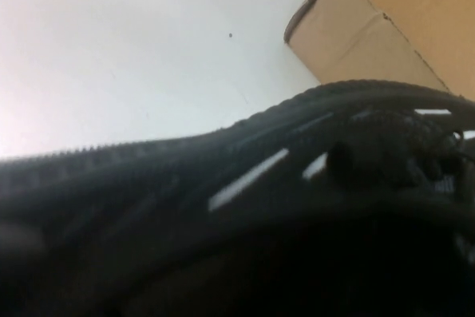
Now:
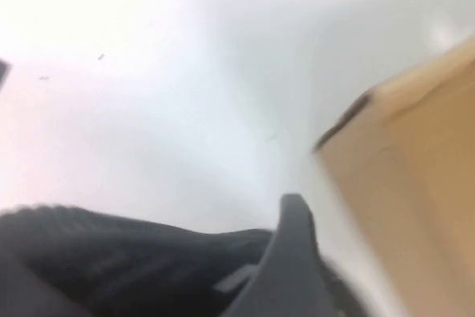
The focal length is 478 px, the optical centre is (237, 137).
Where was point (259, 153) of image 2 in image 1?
[221, 61]
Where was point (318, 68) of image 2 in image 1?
out of view
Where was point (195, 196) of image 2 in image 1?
[156, 129]
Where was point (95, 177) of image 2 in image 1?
[29, 133]
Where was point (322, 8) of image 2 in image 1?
out of view
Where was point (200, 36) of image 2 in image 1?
out of view
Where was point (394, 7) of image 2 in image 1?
out of view
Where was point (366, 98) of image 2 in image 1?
out of view
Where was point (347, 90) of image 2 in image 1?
out of view
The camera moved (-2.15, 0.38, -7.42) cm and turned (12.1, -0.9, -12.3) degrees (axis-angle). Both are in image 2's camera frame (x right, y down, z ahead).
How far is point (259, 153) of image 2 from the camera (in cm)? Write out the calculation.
In image 1: (221, 61)
Lens distortion: small
Without the rotation = (221, 61) rotated by (-12.1, 0.9, 12.3) degrees = (234, 161)
Parallax in x = 234 − 259 = -25 px
Pixels from centre = 234 − 237 = -3 px
Depth = (focal length × move right − pixels from centre × move ahead) ÷ parallax = (478 × (-2.15) − (-3) × (-7.42)) ÷ (-25) = (-1027.7 − 22.26) ÷ (-25) = -1049.96 ÷ (-25) = 42.0 cm
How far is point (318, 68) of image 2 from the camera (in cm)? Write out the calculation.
In image 1: out of view, so can't triangulate
Depth ≈ 46.2 cm
